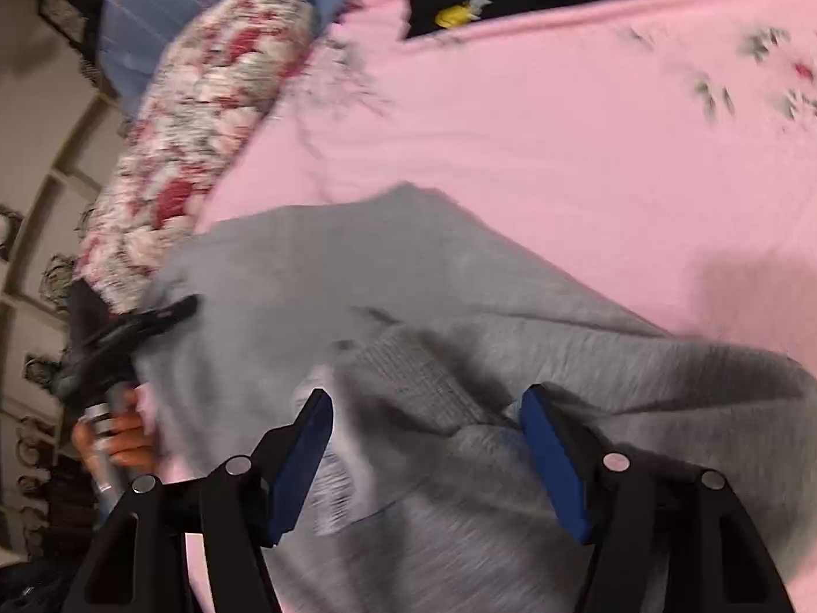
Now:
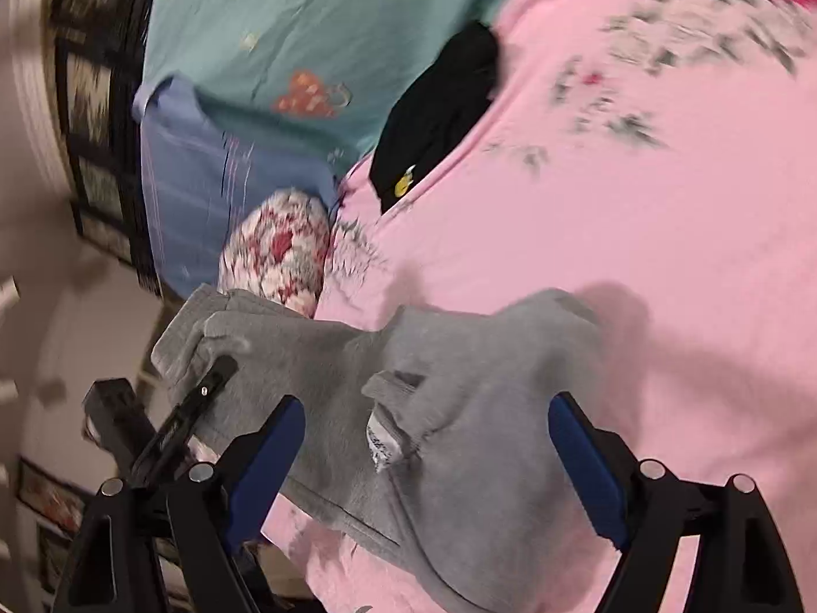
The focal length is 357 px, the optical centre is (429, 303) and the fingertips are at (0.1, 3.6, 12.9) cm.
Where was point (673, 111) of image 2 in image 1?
out of view
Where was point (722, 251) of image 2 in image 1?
out of view
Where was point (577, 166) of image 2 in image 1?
[777, 153]
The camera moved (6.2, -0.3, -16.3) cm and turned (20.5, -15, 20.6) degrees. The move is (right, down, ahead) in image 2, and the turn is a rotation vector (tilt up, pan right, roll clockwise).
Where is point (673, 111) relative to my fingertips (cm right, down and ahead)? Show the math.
Match in image 1: out of view, so can't triangulate
Depth by eye ≈ 18.3 cm
Right of the camera ≈ 17.6 cm
Down from the camera ≈ -13.8 cm
From the fingertips = (right, down, depth) - fingertips = (17.6, -13.8, 18.3) - (0.1, 3.6, 12.9) = (17.5, -17.4, 5.4) cm
Between the fingers? no
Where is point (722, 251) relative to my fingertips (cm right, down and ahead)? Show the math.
Match in image 1: out of view, so can't triangulate
Depth by eye ≈ 13.9 cm
Right of the camera ≈ 15.4 cm
Down from the camera ≈ -2.8 cm
From the fingertips = (right, down, depth) - fingertips = (15.4, -2.8, 13.9) - (0.1, 3.6, 12.9) = (15.3, -6.4, 1.0) cm
Between the fingers? no
